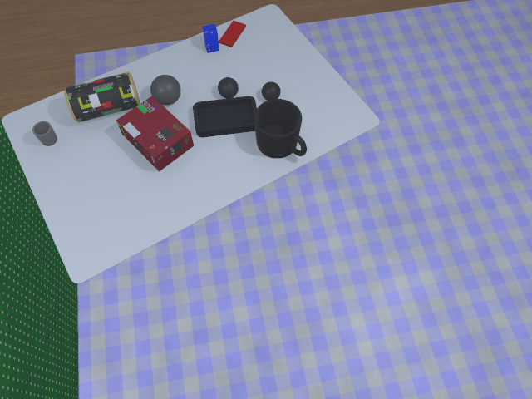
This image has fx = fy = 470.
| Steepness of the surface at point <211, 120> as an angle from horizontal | 0° |
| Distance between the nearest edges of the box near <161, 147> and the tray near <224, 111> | 2.0 cm |
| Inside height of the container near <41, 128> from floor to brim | 3.2 cm |
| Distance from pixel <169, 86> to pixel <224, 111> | 11.3 cm |
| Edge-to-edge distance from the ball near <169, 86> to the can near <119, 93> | 2.5 cm |
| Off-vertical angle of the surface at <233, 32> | 90° |
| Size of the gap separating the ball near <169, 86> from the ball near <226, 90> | 7.0 cm |
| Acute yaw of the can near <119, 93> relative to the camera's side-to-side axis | 19° |
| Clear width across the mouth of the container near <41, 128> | 2.7 cm |
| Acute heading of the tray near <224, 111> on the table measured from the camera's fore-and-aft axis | 80° |
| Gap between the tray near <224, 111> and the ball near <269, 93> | 1.8 cm |
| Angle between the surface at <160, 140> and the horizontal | 0° |
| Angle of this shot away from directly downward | 28° |
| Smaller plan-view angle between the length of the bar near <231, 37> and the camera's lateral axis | 65° |
